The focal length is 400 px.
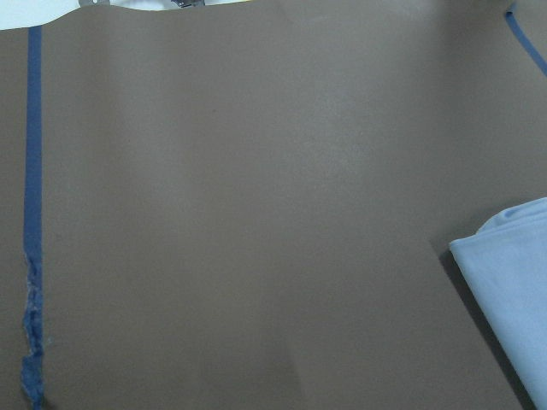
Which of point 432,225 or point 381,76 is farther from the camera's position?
point 381,76

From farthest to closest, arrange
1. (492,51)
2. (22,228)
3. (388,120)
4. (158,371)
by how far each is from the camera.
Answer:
(492,51), (388,120), (22,228), (158,371)

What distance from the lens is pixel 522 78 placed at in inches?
12.78

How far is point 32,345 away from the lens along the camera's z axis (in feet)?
0.67

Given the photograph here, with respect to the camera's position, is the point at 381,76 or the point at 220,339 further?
the point at 381,76

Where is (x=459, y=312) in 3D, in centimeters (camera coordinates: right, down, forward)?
(10.7, 6.0, 22.8)

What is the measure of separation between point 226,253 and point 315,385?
87mm

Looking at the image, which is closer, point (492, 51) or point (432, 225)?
point (432, 225)

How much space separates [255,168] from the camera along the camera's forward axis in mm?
265

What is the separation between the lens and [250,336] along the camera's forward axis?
21.4cm

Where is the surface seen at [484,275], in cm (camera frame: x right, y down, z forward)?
(12.5, 4.0, 23.6)

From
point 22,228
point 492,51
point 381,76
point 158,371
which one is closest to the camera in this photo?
point 158,371

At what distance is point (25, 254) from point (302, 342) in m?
0.16

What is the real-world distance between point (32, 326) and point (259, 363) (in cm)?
12.1

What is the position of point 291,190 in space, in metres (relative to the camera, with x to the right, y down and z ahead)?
(0.011, -0.011, 0.258)

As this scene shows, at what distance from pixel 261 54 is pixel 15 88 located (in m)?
0.18

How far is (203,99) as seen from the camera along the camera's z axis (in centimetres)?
29.0

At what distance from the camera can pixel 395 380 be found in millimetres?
208

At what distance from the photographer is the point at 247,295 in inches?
8.83

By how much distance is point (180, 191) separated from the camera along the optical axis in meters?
0.25

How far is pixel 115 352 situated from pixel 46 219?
0.09 metres

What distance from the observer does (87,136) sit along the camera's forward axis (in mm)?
268

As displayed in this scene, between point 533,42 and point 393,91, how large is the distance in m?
0.15
